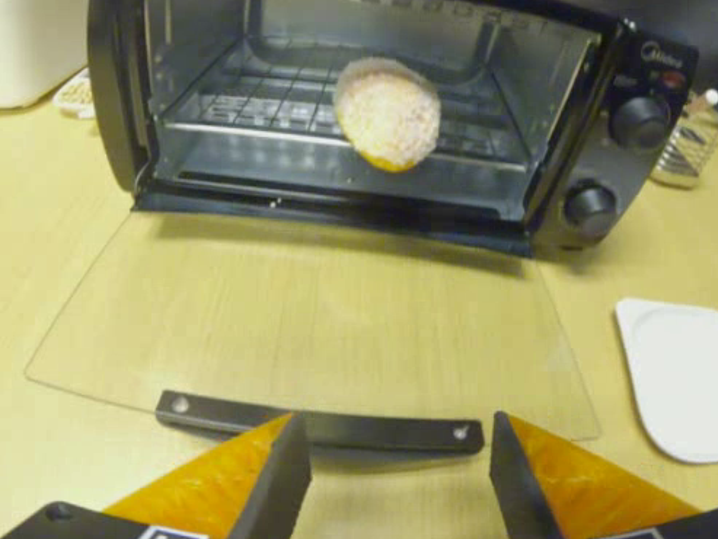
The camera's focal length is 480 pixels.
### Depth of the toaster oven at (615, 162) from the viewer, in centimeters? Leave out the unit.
23.5

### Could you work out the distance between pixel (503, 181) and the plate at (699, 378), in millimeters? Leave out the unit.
195

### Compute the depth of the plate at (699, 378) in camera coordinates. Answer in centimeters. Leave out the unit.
23.6

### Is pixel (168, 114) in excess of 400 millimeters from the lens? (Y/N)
N

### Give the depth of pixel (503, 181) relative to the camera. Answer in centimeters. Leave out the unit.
28.5

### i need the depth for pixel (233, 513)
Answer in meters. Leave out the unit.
0.091

